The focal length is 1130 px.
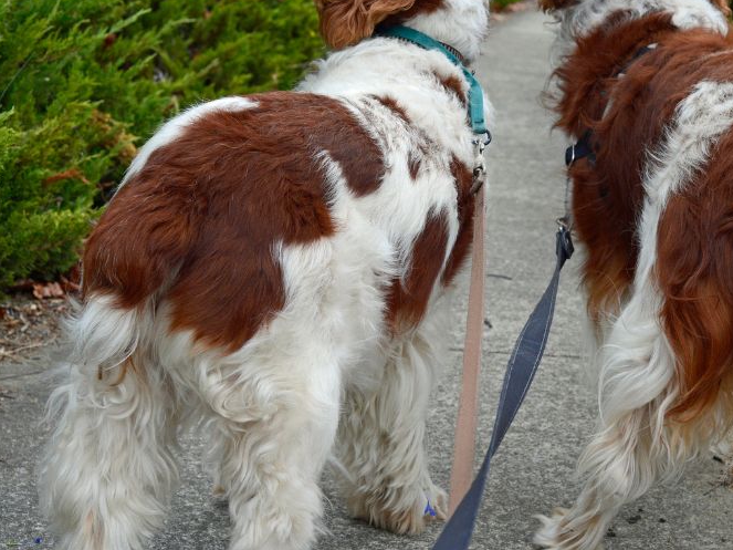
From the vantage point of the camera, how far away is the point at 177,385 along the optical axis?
9.17 ft

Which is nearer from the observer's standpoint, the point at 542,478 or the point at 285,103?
the point at 285,103

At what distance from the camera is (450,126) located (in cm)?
335

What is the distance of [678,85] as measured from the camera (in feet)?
10.9

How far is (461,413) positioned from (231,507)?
0.62 metres

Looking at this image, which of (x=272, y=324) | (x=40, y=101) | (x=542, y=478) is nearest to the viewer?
(x=272, y=324)

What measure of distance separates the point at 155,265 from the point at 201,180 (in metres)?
0.24

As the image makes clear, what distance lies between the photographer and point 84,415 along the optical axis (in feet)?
9.03

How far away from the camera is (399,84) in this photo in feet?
11.1

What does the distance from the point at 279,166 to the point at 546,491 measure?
1.80m

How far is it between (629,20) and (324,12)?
1096 millimetres

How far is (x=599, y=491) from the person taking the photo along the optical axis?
3.34 metres

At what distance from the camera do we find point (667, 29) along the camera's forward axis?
3.86 m

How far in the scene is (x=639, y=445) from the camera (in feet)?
10.6

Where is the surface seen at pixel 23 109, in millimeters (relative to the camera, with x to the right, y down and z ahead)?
(-1513, -734, 5089)

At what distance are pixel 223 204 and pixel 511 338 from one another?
265cm

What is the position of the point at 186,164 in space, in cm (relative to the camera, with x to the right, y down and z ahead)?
(-43, -26, 273)

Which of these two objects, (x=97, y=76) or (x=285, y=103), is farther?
(x=97, y=76)

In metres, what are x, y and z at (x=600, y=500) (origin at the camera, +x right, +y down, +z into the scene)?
(0.71, 0.68, 3.37)

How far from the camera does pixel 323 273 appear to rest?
2.78 meters

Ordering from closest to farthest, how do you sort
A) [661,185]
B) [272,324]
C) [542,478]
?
[272,324], [661,185], [542,478]

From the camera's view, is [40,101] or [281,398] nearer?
[281,398]

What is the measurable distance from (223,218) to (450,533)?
3.09 ft
